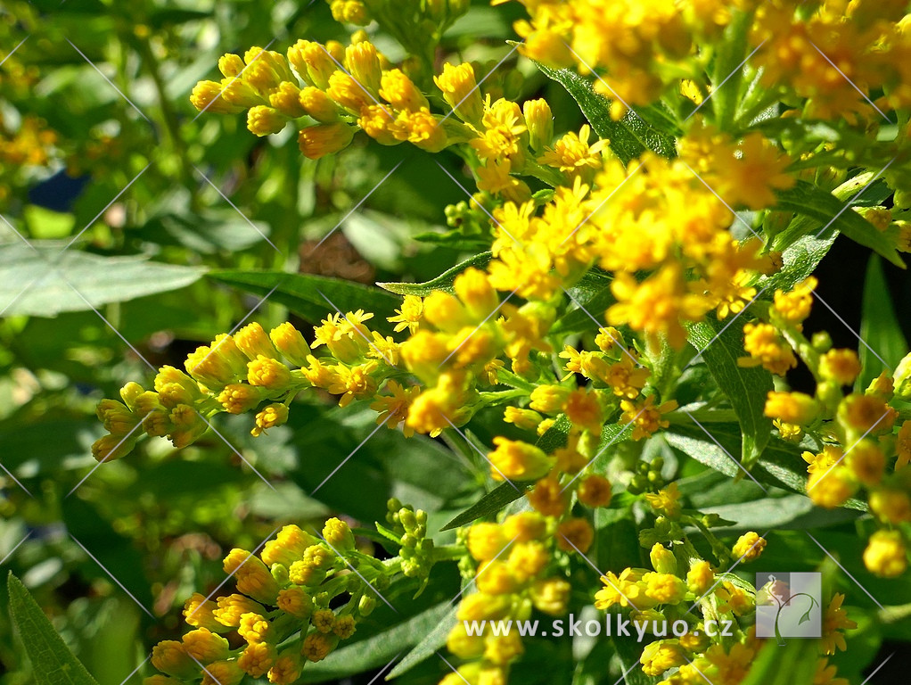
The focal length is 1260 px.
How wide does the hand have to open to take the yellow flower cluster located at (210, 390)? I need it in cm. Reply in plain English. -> Looks like 1.4 centimeters.
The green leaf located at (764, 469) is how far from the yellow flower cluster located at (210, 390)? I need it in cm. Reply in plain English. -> Best guess: 7.5 centimeters.
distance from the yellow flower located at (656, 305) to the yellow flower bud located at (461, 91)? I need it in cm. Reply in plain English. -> The distance is about 5.0 centimeters.
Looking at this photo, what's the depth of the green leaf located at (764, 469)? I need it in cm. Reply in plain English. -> Its depth is about 16.7 centimeters.
